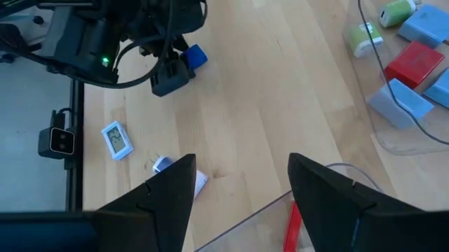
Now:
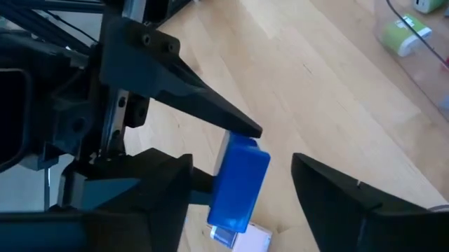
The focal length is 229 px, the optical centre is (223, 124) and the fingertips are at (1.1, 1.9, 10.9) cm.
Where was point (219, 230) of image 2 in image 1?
[160, 164]
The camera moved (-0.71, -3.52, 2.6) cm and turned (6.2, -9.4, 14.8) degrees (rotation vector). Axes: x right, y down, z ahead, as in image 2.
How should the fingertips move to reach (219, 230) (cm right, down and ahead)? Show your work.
In image 1: (160, 164)
Lens distortion: small
Without the rotation = (160, 164) rotated by (-6.2, 9.4, -14.8) degrees = (213, 199)
Parallax in y = 199 - 230 = -31 px
Pixels from centre = 199 - 124 = 75 px
Depth = (focal length * move down - pixels from centre * move ahead) / parallax = (229 * (-3.52) - 75 * 2.6) / (-31) = (-806.08 - 195) / (-31) = -1001.08 / (-31) = 32.3 cm
Right of the camera: about -0.6 cm
Down from the camera: about 15.1 cm
From the fingertips = (right, down, depth) - fingertips = (-0.6, 15.1, 32.3) - (1.1, 1.9, 10.9) = (-1.7, 13.2, 21.4) cm
Between the fingers? no
